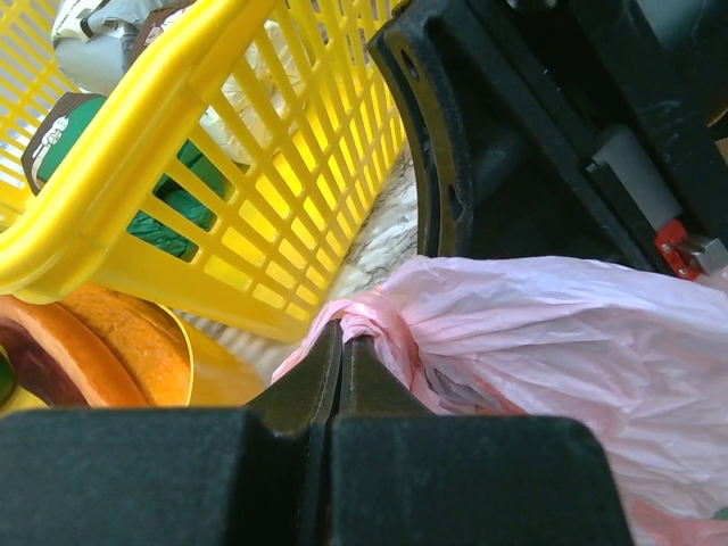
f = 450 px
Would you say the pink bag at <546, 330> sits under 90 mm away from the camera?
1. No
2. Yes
1
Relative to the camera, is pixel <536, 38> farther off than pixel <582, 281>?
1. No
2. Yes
1
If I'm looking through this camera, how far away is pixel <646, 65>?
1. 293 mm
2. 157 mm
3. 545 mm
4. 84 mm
4
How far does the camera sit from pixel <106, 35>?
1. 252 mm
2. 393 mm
2
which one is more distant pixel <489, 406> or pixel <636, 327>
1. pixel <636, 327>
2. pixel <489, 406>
2
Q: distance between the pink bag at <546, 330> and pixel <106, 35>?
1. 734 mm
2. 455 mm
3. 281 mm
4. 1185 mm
2
